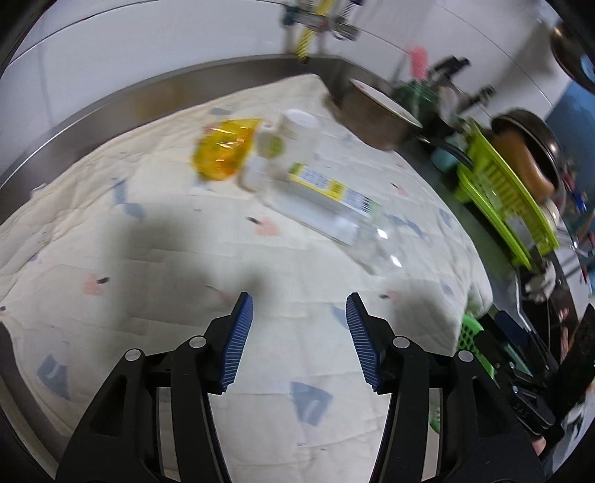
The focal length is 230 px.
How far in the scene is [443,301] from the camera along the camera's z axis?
0.944ft

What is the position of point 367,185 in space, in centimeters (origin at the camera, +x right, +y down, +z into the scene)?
(11.2, -9.0, 36.2)

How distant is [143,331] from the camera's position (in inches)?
6.32

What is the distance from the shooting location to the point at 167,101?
21.1 cm

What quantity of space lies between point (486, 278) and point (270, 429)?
0.483m

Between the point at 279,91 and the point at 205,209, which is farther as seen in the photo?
the point at 279,91

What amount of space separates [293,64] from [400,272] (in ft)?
1.401

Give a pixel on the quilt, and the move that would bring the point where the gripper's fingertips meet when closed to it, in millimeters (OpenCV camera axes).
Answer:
(167, 260), offset (-133, -14, 72)

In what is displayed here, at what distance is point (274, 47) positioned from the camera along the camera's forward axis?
310mm

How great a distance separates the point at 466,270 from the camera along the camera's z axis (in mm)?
336

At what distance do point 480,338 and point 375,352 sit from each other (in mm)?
160

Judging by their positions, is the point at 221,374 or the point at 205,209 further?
the point at 205,209

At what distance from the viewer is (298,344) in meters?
0.205

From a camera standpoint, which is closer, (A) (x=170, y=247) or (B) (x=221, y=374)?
(B) (x=221, y=374)

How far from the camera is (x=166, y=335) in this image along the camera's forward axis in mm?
168

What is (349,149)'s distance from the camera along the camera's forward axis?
407 mm

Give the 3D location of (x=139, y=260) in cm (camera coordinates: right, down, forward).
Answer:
(-16.3, 2.1, 19.1)

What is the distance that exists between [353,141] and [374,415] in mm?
460
